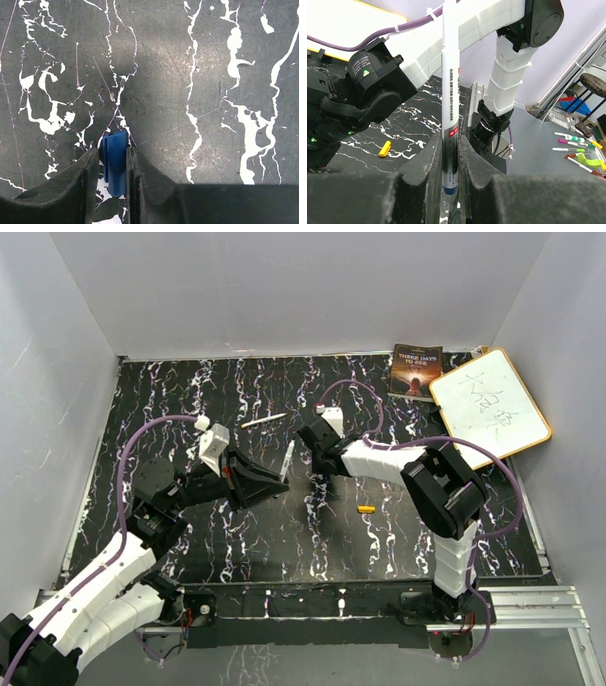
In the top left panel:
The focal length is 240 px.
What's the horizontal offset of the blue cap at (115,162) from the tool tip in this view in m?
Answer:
right 0.002
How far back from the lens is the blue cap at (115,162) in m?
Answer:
0.148
